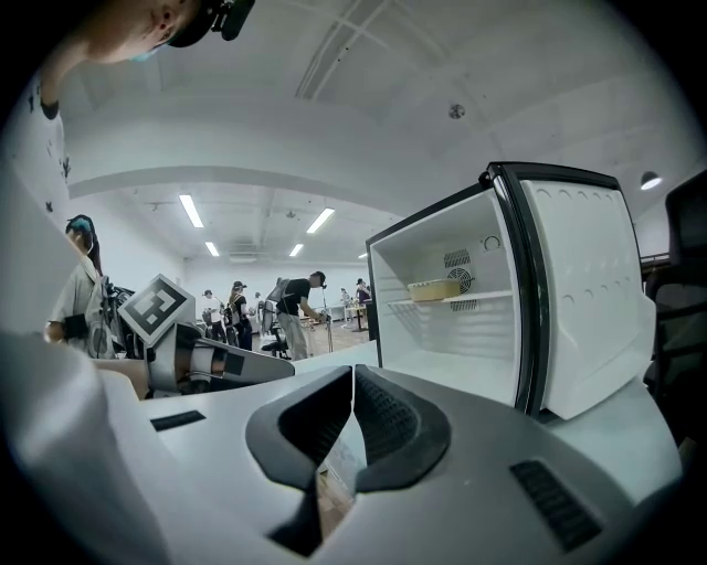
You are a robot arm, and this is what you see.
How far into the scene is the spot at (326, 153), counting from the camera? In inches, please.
54.9in

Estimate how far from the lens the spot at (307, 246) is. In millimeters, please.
4534mm

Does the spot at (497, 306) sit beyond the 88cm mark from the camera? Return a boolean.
false

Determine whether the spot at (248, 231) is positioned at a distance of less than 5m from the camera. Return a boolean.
true

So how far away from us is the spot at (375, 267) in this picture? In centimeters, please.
51.3cm

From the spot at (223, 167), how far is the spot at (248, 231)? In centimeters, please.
307.4cm

